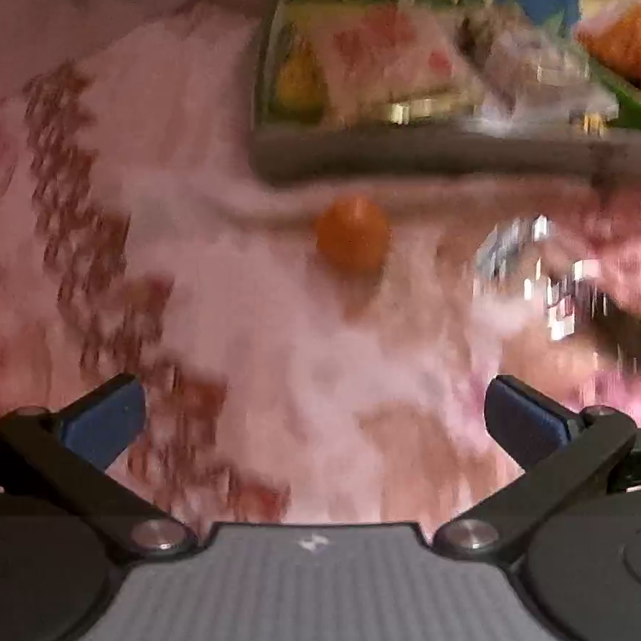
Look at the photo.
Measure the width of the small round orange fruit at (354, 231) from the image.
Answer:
33 millimetres
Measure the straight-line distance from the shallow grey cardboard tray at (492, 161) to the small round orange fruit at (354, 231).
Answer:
86 millimetres
